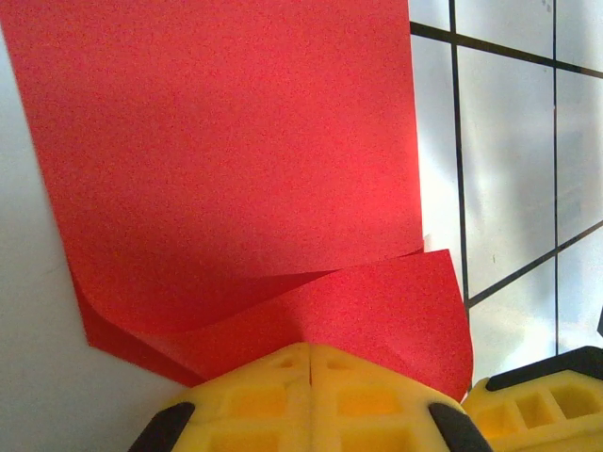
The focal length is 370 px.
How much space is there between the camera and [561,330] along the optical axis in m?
0.219

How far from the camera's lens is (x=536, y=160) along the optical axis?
7.21 inches

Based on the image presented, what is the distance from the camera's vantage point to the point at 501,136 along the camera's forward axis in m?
0.159

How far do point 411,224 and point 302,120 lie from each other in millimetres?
53

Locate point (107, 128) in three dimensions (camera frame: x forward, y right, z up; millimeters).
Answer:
(65, -34, 18)

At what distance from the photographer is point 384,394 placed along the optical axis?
0.070 meters

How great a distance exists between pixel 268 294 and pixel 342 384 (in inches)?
1.05

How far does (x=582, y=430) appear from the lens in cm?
10.2

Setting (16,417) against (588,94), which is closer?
(16,417)

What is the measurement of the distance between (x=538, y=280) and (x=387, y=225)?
12.9cm

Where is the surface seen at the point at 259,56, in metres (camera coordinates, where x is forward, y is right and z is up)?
(0.083, -0.009, 0.039)

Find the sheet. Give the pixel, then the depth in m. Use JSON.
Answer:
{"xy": [236, 141], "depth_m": 0.081}

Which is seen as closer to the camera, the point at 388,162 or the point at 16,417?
the point at 16,417

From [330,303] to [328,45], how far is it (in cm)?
6.7

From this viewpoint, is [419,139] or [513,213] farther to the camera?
[513,213]

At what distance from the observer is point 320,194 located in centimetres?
9.7

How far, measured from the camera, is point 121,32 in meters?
0.066

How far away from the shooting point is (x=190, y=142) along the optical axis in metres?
0.075
